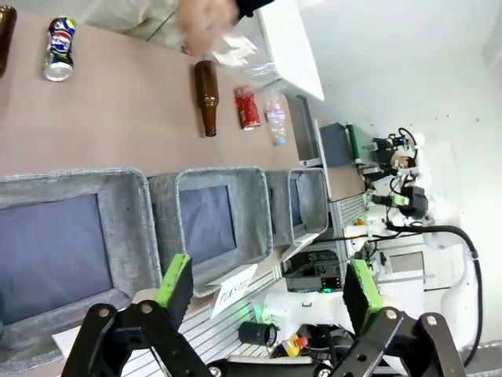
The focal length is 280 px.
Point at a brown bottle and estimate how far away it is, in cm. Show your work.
Location: (206, 84)
Edge pixels: (196, 99), (218, 97)
Size in the image = sqrt((218 - 196)**2 + (99 - 97)**2) = 22 px
Real size ~ 5.3 cm
Depth = focal length * real size / size in the image = 280 * 5.3 / 22 = 67.5 cm
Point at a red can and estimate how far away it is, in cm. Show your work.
Location: (245, 93)
Edge pixels: (238, 110), (256, 105)
Size in the image = sqrt((256 - 238)**2 + (110 - 105)**2) = 19 px
Real size ~ 5.5 cm
Depth = focal length * real size / size in the image = 280 * 5.5 / 19 = 81.1 cm
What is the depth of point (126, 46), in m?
0.510
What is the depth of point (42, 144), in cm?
35.5
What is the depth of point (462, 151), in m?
2.451
